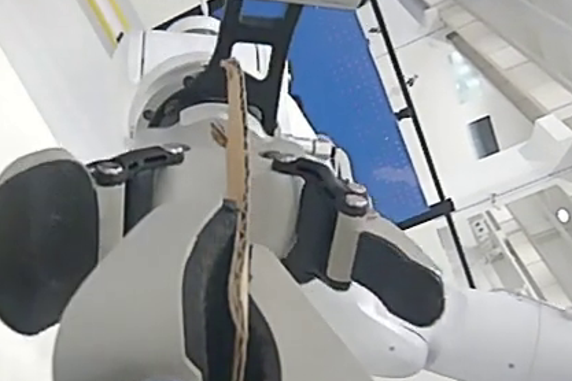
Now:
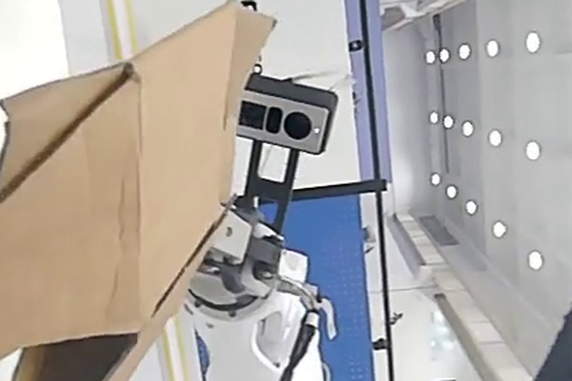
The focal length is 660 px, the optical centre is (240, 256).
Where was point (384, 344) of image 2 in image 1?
[407, 111]
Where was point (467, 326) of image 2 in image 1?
[487, 57]
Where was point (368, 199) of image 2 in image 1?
out of view
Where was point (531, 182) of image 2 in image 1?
out of view
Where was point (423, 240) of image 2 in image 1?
out of view
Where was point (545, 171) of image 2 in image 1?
out of view
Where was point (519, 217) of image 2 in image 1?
out of view
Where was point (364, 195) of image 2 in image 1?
out of view
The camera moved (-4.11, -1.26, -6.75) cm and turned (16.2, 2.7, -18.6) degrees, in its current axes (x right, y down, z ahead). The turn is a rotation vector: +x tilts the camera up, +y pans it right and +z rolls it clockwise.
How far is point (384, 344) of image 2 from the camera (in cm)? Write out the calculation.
In image 1: (407, 111)
Lens distortion: small
Without the rotation = (407, 111) rotated by (-16.2, -2.7, 18.6) degrees = (380, 352)
Disparity in y = 352 - 344 = 8 px, too small to triangulate
Depth ≈ 348.9 cm
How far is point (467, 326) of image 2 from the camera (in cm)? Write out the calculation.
In image 1: (487, 57)
Lens distortion: small
Without the rotation = (487, 57) rotated by (-16.2, -2.7, 18.6) degrees = (465, 327)
Disparity in x = 465 - 467 = -2 px, too small to triangulate
Depth ≈ 658.6 cm
